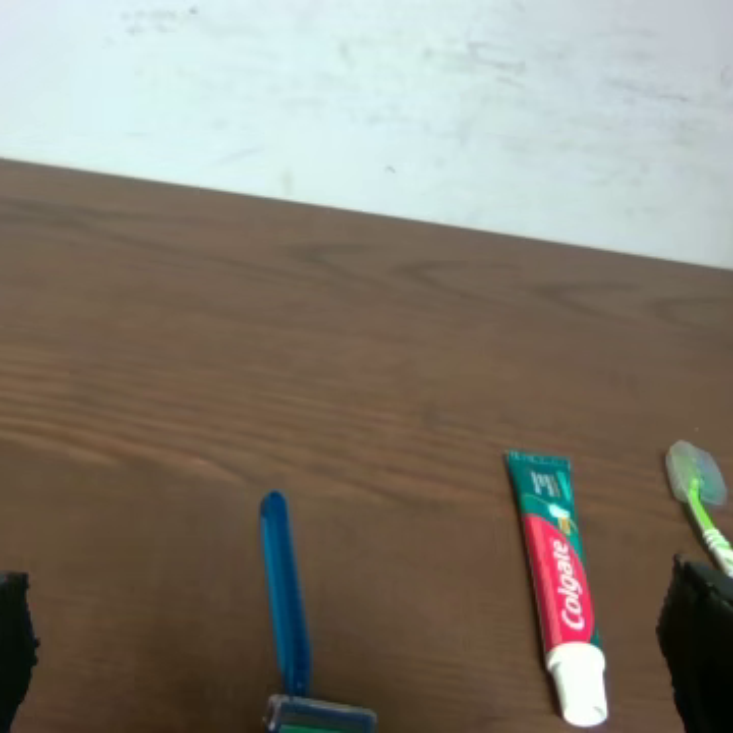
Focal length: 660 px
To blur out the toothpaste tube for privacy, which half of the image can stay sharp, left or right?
Left
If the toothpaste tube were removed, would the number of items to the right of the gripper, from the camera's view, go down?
Yes
